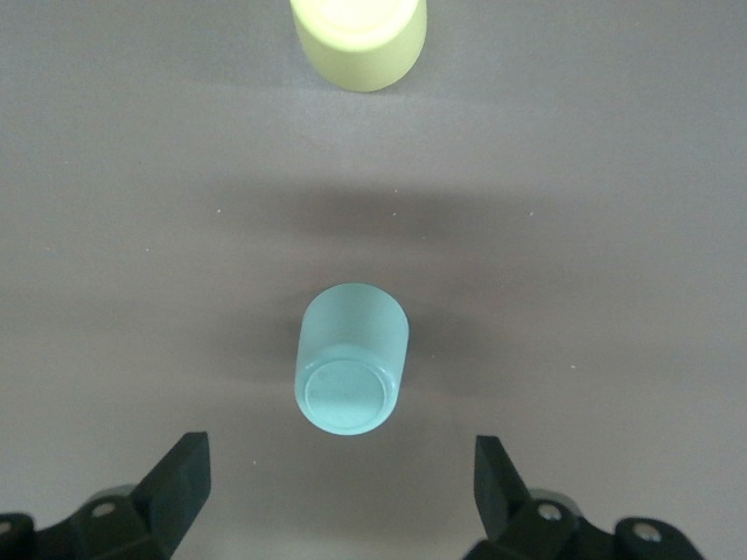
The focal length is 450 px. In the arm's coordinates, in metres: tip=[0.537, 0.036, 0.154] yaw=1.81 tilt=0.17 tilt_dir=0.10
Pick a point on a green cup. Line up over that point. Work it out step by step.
Green cup: at (349, 361)
Going straight down, the gripper lands at: (357, 353)
Error right in the image ≈ -0.005 m
Error up in the image ≈ -0.004 m
Image right, in the arm's axes = (cos(yaw), sin(yaw)) = (cos(1.81), sin(1.81)) = (-0.237, 0.972)
Image up, in the arm's axes = (-sin(yaw), cos(yaw)) = (-0.972, -0.237)
Move = error right × image right + error up × image up = -0.005 × (-0.237, 0.972) + (-0.004) × (-0.972, -0.237) = (0.005, -0.004) m
New position = tip + move = (0.537, 0.036) + (0.005, -0.004) = (0.542, 0.032) m
Distance to move = √(0.005² + (-0.004)²) = 0.006 m
Lined up already (within 0.02 m)? 0.006 < 0.02, so yes
